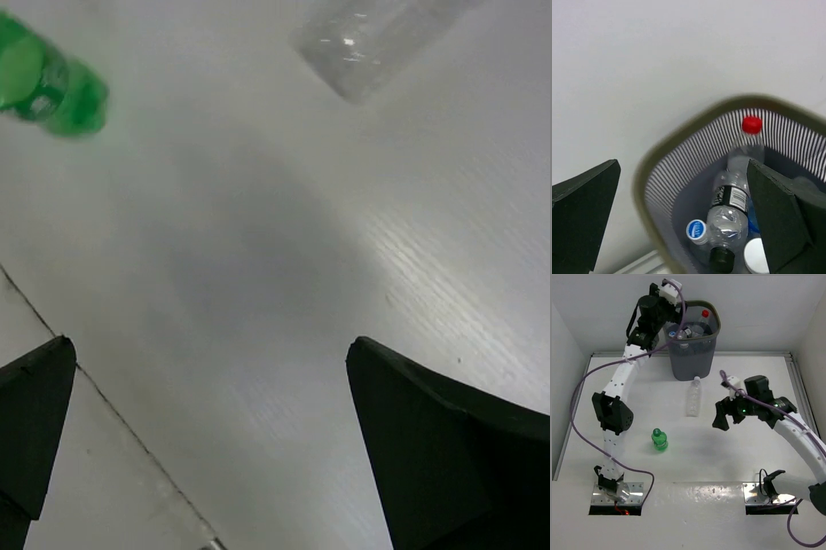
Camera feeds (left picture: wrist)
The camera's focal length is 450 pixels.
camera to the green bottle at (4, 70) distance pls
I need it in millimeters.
278
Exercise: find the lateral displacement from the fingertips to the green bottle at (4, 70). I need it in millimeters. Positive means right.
-129
